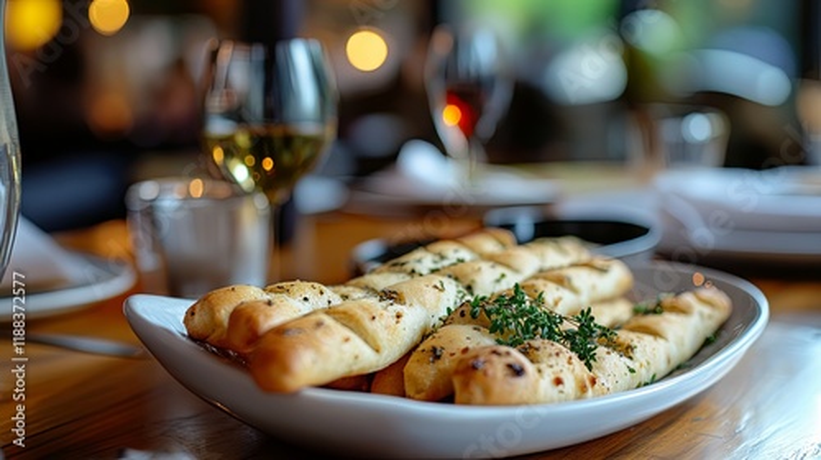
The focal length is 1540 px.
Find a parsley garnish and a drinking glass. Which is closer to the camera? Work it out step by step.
Parsley garnish: pixel (541, 324), depth ≈ 70.4 cm
Drinking glass: pixel (268, 114), depth ≈ 93.8 cm
Depths: 70.4 < 93.8
Answer: parsley garnish
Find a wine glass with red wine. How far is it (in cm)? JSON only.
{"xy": [467, 91], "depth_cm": 125.8}
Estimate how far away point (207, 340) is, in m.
0.707
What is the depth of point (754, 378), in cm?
80.7
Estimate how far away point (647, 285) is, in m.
0.891
